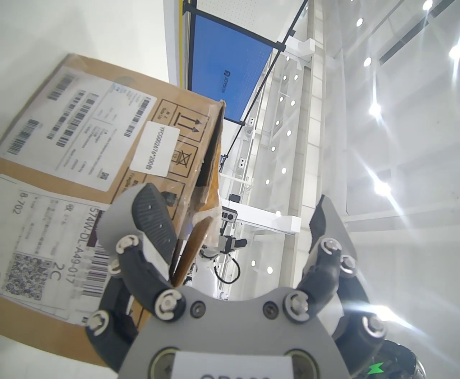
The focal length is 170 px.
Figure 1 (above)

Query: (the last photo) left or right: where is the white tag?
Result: left
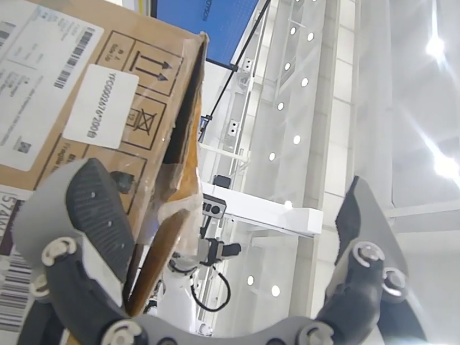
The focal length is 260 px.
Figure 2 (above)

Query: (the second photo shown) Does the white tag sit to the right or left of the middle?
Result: left
